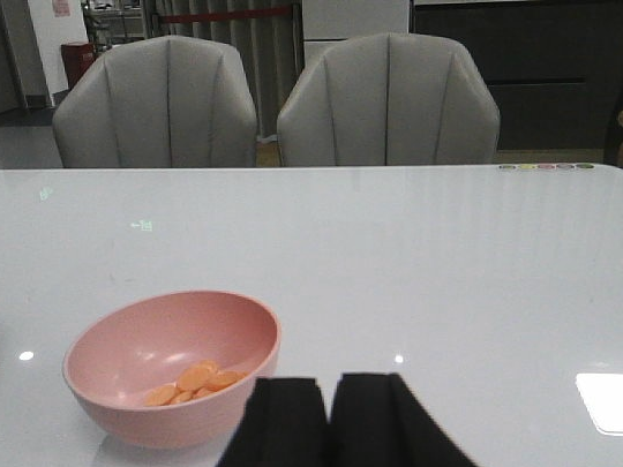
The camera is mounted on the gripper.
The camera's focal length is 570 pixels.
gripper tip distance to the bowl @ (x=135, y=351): 0.321 meters
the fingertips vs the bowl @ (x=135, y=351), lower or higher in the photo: lower
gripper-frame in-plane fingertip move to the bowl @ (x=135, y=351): left: 0.134 meters; down: 0.131 meters
